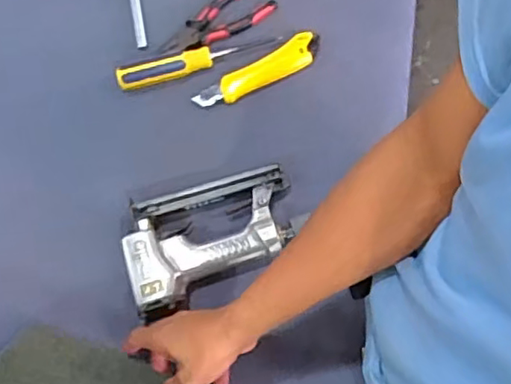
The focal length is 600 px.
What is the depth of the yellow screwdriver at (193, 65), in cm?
70.7
